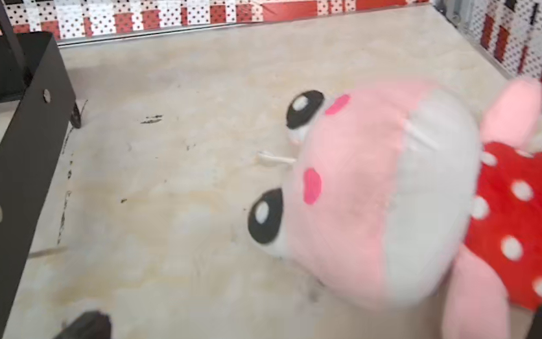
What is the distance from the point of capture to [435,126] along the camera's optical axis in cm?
19.6

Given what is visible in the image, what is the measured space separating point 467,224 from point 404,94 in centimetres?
6.3

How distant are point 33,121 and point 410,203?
21.6 cm

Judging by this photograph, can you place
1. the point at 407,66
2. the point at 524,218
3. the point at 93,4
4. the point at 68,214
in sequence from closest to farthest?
the point at 524,218, the point at 68,214, the point at 407,66, the point at 93,4

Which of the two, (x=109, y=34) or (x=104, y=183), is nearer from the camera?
(x=104, y=183)

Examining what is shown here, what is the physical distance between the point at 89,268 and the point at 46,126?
0.087 m

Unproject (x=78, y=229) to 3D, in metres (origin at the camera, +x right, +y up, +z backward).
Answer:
(-0.115, -0.031, -0.287)

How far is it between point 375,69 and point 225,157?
165mm

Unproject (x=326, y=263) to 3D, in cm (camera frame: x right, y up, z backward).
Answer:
(2.7, -3.9, -21.0)

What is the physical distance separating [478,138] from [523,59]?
0.964 feet

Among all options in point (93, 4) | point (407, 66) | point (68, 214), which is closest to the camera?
point (68, 214)

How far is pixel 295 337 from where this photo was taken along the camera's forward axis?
0.224 m

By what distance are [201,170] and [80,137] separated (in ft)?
0.351

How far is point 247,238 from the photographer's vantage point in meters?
0.268

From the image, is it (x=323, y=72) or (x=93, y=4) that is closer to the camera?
(x=323, y=72)

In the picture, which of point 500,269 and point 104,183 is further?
point 104,183

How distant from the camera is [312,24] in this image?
1.532ft

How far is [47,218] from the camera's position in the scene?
0.291m

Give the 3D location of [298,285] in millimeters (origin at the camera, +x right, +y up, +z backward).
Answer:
(16, -56, -243)

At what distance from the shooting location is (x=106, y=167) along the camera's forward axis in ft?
1.064

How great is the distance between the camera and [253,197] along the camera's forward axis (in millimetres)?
291

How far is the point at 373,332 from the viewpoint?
8.71 inches

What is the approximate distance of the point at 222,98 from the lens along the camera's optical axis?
1.234ft
